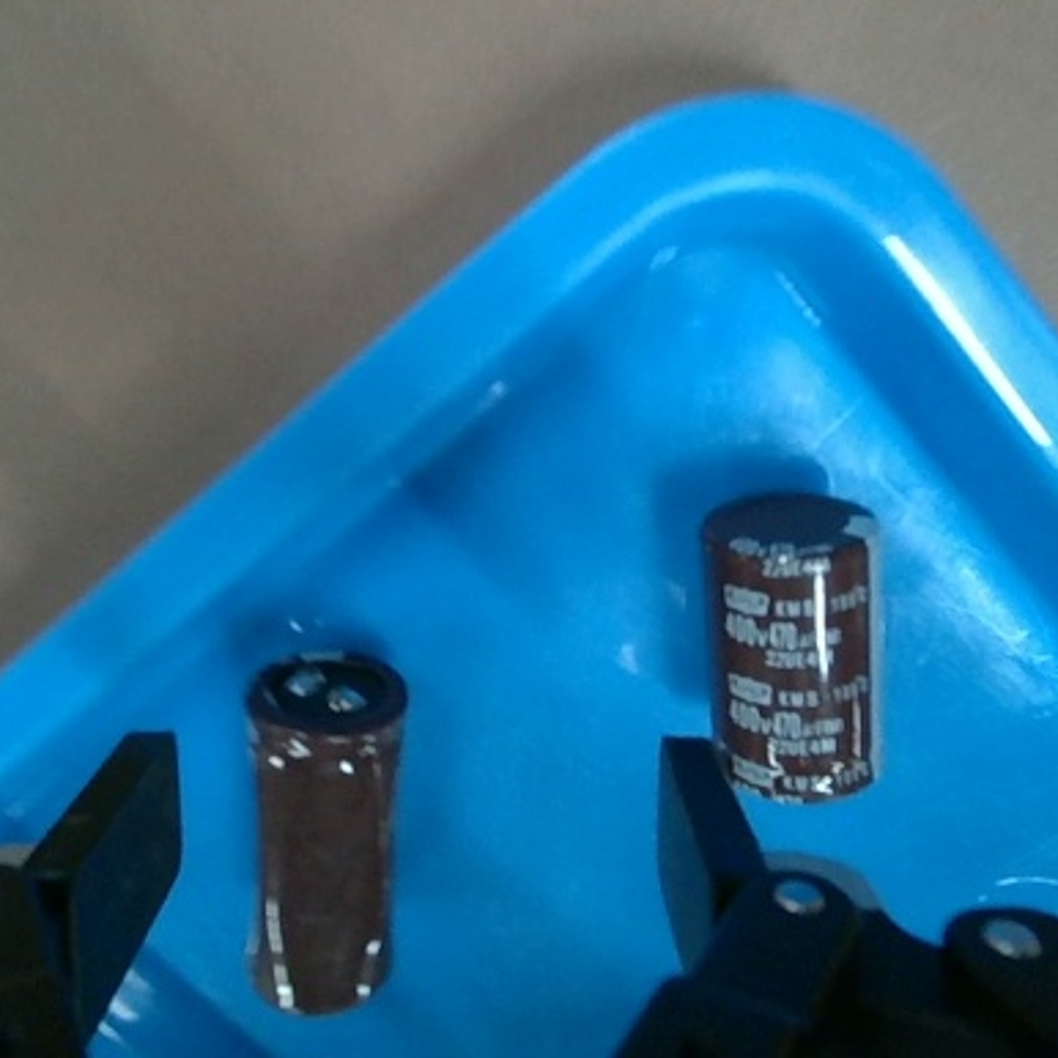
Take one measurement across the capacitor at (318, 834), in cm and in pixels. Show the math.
True size ≈ 2.4 cm
Edges: (259, 834), (393, 834)
Size in the image = 393 − 259 = 134 px
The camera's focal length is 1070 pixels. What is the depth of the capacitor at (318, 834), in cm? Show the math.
Depth = focal length × true size / size in the image = 1070 × 2.4 / 134 = 19.2 cm
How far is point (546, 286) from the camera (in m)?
0.154
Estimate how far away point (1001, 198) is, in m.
0.180
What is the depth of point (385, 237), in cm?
18.7
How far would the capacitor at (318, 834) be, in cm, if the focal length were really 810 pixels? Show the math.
Depth = focal length × true size / size in the image = 810 × 2.4 / 134 = 14.5 cm
